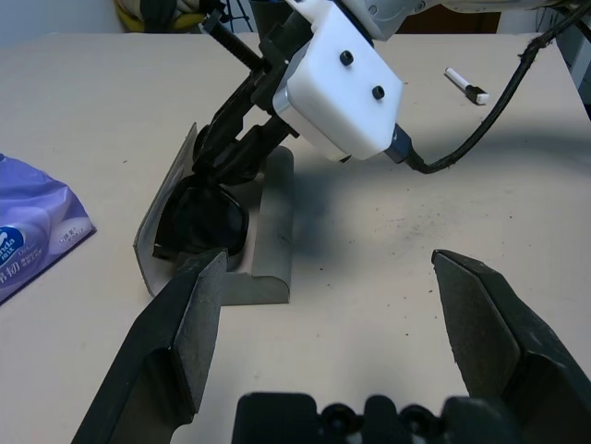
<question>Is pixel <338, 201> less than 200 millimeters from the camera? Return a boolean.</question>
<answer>False</answer>
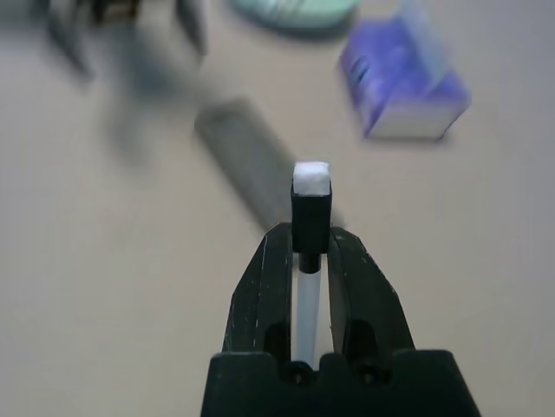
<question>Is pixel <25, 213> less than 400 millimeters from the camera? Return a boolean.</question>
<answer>True</answer>
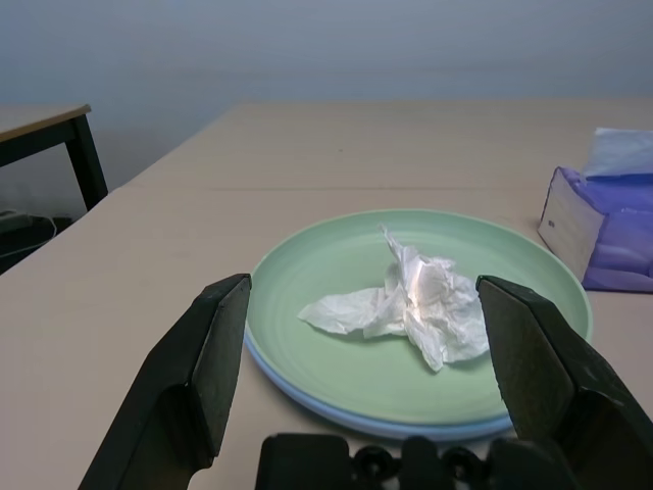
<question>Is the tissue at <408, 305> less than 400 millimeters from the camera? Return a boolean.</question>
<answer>True</answer>
